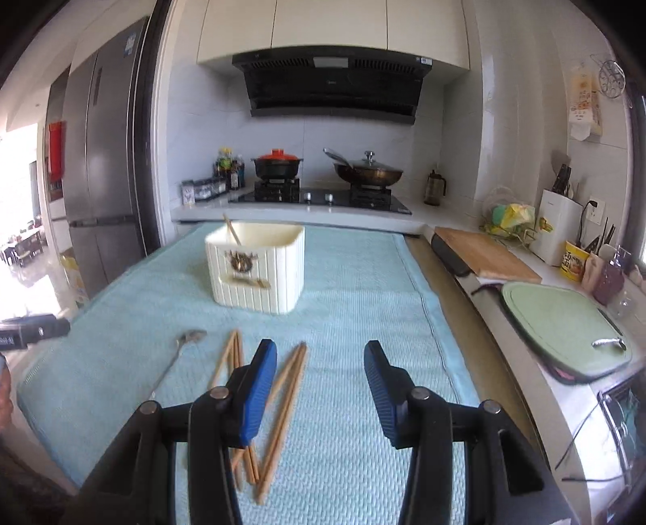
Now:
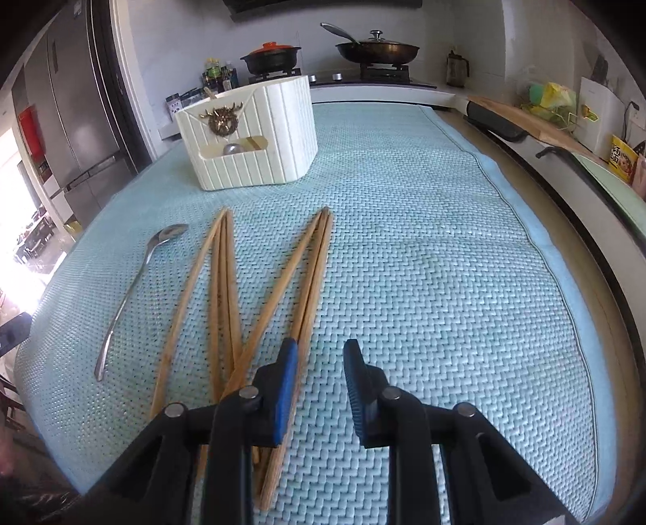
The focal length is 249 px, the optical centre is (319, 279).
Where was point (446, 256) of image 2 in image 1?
hidden
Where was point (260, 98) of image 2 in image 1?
[271, 255]
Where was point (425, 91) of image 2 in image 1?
[400, 221]
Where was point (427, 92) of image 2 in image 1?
[402, 221]
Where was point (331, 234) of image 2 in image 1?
[305, 363]
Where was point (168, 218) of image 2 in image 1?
[187, 318]
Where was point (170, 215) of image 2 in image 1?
[189, 315]
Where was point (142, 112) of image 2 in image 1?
[160, 189]
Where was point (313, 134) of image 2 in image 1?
[302, 276]
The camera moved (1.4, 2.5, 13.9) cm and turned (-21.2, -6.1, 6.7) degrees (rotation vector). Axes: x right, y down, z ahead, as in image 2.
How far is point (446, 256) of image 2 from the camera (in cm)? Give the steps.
Same point in image 1: hidden, so can't triangulate
Depth by eye ≈ 18.0 cm
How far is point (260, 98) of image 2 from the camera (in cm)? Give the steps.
Same point in image 1: (271, 255)
Lens distortion: too large to triangulate
Depth by eye ≈ 20.0 cm
